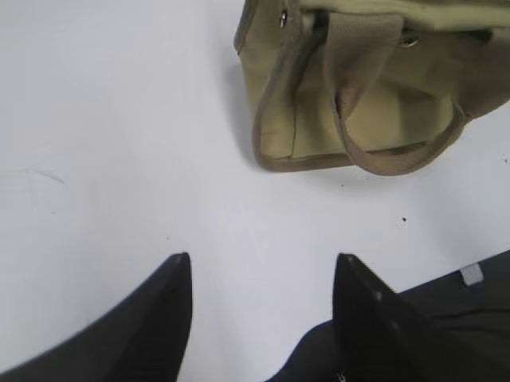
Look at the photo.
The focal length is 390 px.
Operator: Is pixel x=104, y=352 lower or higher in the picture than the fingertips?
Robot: lower
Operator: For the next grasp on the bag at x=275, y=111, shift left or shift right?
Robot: right
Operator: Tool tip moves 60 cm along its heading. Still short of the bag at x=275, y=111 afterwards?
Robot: no
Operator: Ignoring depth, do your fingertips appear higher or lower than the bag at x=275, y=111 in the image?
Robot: lower
